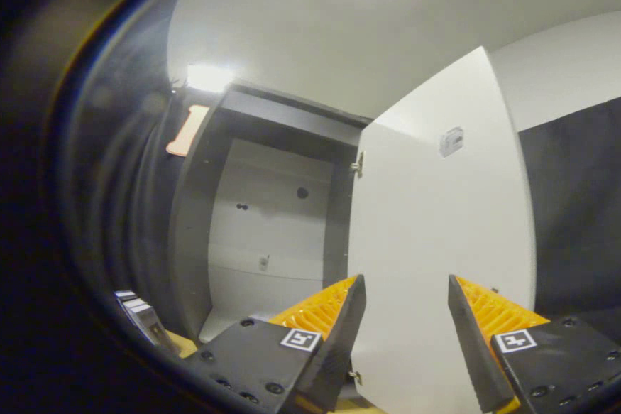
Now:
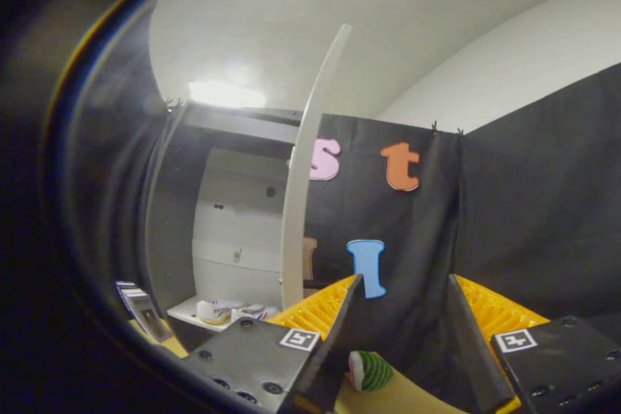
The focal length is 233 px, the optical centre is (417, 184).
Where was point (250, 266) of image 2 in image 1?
[279, 275]
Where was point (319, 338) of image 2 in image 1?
on the gripper
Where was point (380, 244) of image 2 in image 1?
hidden
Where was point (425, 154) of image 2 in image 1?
hidden
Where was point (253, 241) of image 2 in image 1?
[278, 247]
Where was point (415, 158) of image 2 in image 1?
hidden
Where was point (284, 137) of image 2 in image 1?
[336, 139]
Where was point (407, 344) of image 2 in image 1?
hidden
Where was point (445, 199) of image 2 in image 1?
hidden
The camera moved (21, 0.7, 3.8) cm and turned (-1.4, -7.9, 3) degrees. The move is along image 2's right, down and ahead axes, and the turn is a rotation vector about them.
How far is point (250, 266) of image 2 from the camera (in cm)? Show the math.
Same point in image 1: (279, 275)
Lens distortion: too large to triangulate
Depth by eye: about 54.7 cm
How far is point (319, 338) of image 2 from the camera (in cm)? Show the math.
Same point in image 1: it moves with the camera, so can't triangulate
Depth by eye: about 6.5 cm
